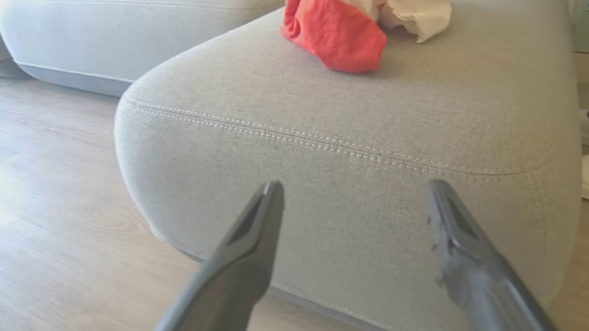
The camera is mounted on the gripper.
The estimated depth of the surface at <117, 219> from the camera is 81.2 centimeters.
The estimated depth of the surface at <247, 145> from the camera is 39.0 centimeters.
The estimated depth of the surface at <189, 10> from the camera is 86.5 centimeters.
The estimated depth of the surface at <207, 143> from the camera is 41.9 centimeters.
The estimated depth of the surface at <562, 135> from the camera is 30.8 centimeters.
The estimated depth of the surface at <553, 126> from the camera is 30.9 centimeters.
